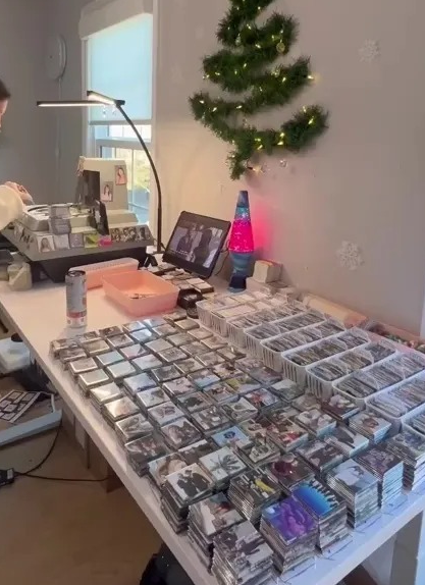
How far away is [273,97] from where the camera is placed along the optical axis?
5.35 ft

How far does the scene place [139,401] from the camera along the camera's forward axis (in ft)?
3.29

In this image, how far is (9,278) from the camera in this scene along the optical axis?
178 cm

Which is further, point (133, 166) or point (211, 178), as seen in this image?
point (133, 166)

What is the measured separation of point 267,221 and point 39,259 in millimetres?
760

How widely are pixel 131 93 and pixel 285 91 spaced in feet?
4.46

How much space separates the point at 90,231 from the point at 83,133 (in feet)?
5.17

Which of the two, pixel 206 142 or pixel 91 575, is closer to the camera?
pixel 91 575

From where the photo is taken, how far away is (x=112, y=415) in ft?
3.16

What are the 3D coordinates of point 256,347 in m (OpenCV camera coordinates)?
(0.10, 0.12, 1.20)

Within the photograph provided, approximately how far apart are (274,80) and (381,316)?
2.54ft

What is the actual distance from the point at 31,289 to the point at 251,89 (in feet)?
3.15

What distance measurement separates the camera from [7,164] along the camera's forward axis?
3.78m

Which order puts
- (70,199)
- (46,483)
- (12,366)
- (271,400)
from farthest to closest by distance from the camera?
(70,199)
(12,366)
(46,483)
(271,400)

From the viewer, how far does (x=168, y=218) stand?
2.41 m

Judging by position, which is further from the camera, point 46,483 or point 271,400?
point 46,483

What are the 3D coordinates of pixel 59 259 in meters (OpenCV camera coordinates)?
(-0.51, -0.11, 1.77)

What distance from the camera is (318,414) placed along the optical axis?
95 centimetres

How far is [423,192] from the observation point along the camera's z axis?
1.27 meters

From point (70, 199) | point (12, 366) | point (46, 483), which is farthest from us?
point (70, 199)

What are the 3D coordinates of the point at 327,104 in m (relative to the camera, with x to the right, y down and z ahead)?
(0.32, -0.52, 1.50)

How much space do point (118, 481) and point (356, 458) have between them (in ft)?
4.42

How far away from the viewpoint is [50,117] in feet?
12.3
